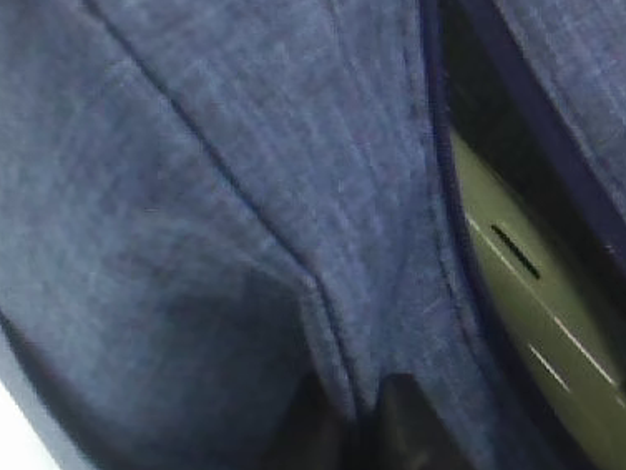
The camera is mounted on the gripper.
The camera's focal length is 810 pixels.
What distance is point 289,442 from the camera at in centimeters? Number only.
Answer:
9.6
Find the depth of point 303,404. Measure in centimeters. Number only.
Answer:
10.5
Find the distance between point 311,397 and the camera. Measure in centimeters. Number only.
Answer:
10.7
